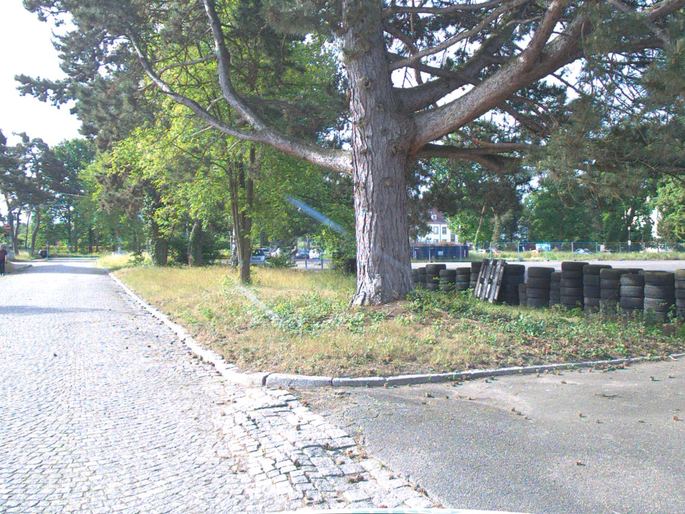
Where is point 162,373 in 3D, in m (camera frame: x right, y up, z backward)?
(-2.25, -1.39, -8.73)

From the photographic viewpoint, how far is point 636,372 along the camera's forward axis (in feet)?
26.6

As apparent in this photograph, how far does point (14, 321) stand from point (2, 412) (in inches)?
371

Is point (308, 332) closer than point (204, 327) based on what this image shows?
Yes

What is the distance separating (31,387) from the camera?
7945mm

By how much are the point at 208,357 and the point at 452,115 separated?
534 centimetres

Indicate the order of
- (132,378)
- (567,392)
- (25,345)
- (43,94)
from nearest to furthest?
(567,392), (132,378), (25,345), (43,94)

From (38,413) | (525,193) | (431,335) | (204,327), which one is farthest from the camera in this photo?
(525,193)

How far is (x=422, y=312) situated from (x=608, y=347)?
110 inches

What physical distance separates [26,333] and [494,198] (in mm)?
11302

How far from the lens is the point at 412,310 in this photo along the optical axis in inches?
427

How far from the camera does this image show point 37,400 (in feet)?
23.5

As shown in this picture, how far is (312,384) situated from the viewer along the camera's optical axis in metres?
7.68

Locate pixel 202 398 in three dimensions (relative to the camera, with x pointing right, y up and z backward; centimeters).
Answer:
(-145, -140, -727)

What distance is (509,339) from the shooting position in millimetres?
9198

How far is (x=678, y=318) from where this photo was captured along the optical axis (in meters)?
12.8

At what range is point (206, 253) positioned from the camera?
1936 inches

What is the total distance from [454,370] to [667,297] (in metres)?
7.12

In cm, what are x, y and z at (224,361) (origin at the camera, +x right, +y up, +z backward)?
(-153, -130, -909)

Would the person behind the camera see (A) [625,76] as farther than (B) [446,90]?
No

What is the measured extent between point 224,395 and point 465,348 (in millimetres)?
3120

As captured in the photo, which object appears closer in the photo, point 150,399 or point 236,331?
point 150,399

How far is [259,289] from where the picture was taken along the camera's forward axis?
19504 mm
